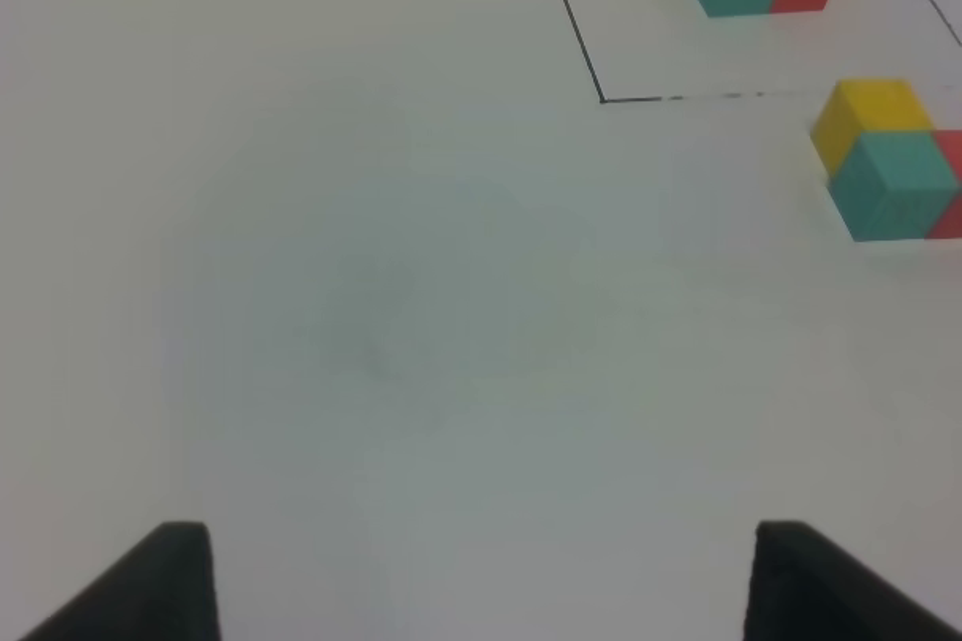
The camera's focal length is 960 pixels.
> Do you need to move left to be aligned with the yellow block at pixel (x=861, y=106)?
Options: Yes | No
No
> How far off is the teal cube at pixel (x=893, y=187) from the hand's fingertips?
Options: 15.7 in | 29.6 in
15.7 in
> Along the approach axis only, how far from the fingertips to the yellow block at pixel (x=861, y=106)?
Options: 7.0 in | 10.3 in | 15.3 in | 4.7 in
15.3 in
